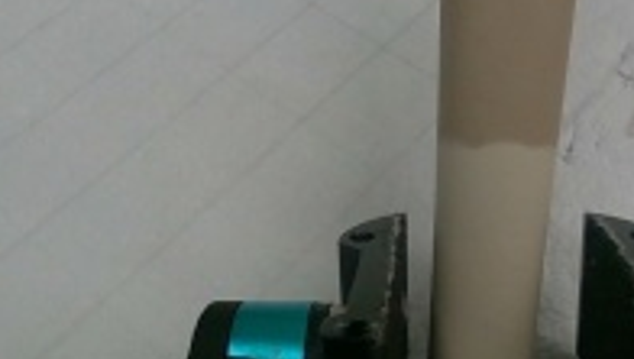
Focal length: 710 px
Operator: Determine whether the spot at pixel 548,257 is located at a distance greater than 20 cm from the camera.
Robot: Nope
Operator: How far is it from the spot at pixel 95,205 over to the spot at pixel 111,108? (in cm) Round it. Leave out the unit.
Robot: 2
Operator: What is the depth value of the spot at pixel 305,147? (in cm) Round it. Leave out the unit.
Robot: 13
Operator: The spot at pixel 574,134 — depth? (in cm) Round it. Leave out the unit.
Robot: 13
